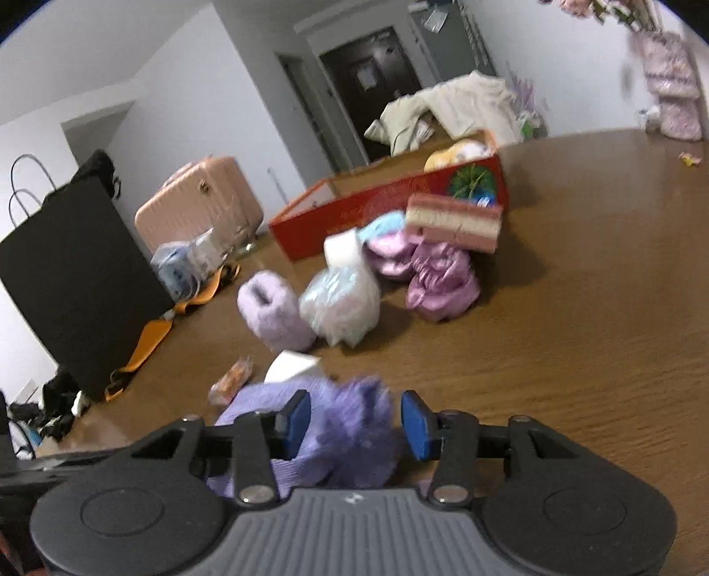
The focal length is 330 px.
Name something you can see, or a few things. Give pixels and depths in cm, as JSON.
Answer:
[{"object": "black bag", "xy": [75, 274], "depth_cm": 39.2}]

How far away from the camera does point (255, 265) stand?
567mm

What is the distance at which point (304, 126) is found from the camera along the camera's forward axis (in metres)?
2.996

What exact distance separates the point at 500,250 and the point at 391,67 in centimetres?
476.4

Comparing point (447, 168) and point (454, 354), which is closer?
point (454, 354)

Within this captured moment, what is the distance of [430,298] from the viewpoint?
235mm

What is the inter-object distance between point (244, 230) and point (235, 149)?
2572 mm

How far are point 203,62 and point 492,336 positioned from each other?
11.134ft

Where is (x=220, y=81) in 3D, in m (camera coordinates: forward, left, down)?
(2.213, 1.234, -2.159)

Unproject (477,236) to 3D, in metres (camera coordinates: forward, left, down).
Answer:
(0.219, -0.086, -0.059)

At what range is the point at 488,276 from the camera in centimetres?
25.8

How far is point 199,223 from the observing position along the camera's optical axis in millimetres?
704

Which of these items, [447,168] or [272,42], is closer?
[447,168]

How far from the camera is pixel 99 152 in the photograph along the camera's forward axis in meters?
0.413

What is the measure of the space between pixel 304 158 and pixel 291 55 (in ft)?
5.507

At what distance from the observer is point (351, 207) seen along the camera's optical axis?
39.4 centimetres

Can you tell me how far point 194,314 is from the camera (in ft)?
1.671

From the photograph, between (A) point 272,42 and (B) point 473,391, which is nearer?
(B) point 473,391
